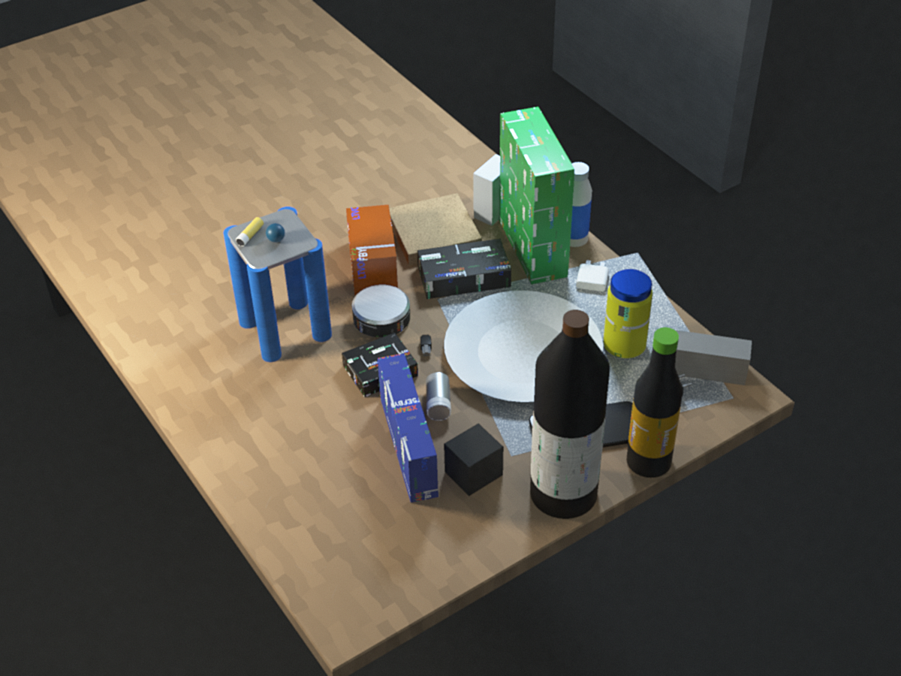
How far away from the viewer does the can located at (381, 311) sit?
6.2 ft
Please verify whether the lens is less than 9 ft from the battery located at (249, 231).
yes
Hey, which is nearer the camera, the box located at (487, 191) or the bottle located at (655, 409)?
the bottle
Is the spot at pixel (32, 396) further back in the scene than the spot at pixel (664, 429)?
yes
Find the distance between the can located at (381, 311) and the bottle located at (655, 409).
1.5 ft
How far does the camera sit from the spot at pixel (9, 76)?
8.0 ft
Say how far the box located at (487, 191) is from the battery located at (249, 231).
1.4 ft
